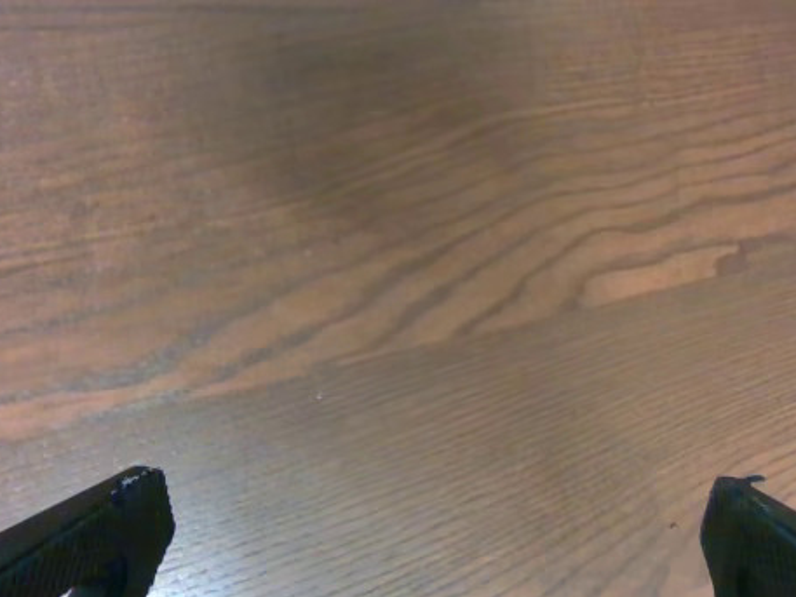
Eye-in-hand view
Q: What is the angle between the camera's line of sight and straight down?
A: approx. 13°
